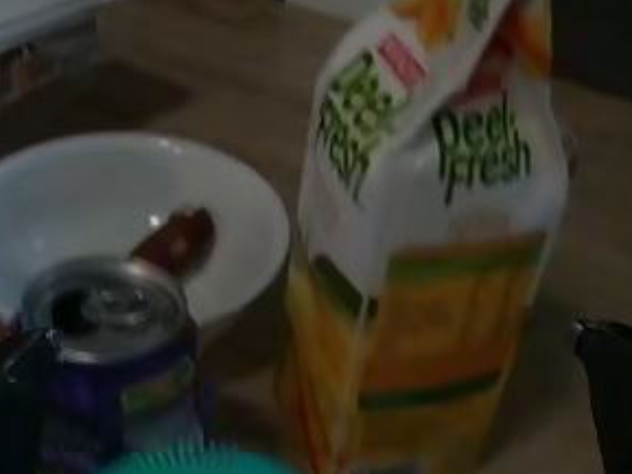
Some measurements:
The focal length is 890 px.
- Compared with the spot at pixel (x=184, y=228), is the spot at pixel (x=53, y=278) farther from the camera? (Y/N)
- N
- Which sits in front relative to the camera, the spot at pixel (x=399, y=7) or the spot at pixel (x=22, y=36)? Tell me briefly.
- That's the spot at pixel (x=399, y=7).
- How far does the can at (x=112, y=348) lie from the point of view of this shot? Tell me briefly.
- 260mm, roughly.
